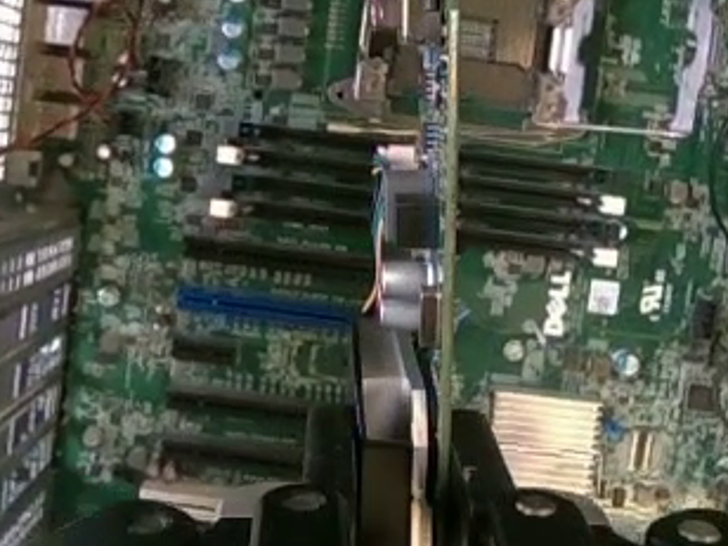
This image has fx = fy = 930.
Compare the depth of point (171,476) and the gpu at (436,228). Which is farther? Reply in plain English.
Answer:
Farther: point (171,476)
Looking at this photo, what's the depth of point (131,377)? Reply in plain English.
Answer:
Point (131,377) sits about 38.1 centimeters away.
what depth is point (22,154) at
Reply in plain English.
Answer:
Around 33.4 centimeters.
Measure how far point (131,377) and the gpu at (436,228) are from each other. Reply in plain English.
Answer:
25.9 centimeters
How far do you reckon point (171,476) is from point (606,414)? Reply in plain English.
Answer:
Best guess: 17.5 centimeters.
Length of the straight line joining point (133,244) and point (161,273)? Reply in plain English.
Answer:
Around 1.6 centimeters.
